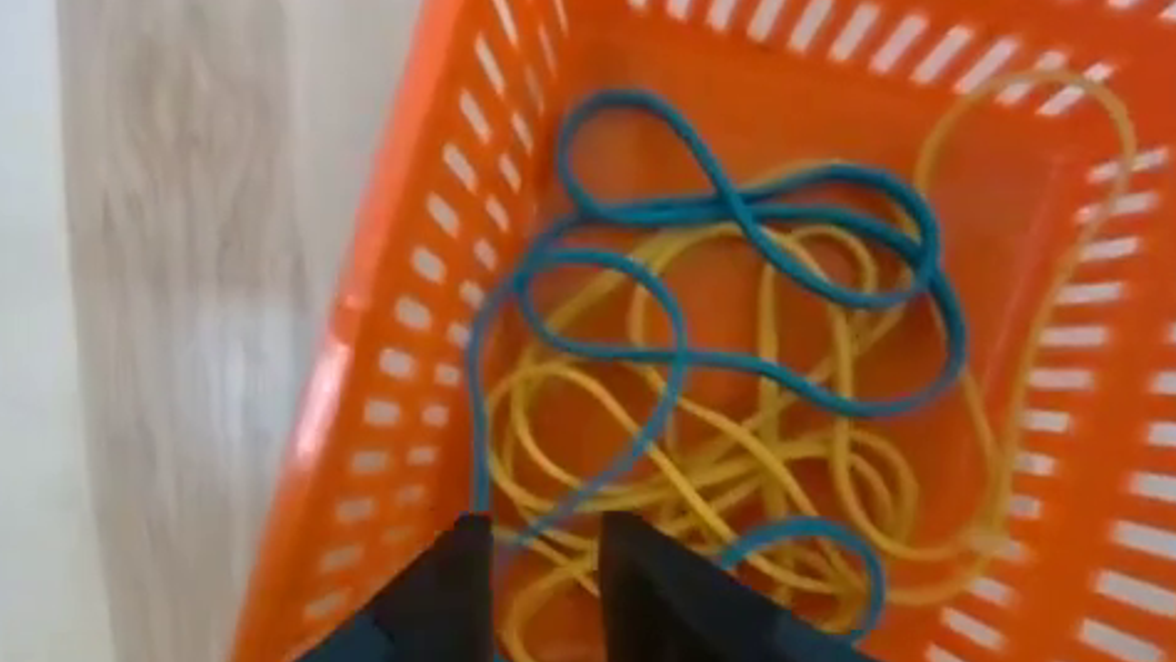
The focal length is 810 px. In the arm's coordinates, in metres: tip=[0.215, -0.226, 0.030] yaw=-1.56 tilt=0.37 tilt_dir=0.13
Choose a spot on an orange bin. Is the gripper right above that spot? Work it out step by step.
Orange bin: pixel (812, 53)
Spot straight below the gripper: (545, 520)
Gap right in the picture ≈ 0.046 m
Gap up in the picture ≈ 0.081 m
Picture right, in the arm's axes = (cos(yaw), sin(yaw)) = (cos(-1.56), sin(-1.56)) = (0.011, -1.000)
Picture up, in the arm's axes = (-sin(yaw), cos(yaw)) = (1.000, 0.011)
Move = gap right × picture right + gap up × picture up = 0.046 × (0.011, -1.000) + 0.081 × (1.000, 0.011) = (0.082, -0.045) m
Goal = tip + move = (0.215, -0.226) + (0.082, -0.045) = (0.297, -0.271) m
Distance to move = √(0.082² + (-0.045)²) = 0.094 m
Lined up (within 0.02 m)? 0.094 ≥ 0.02, so no
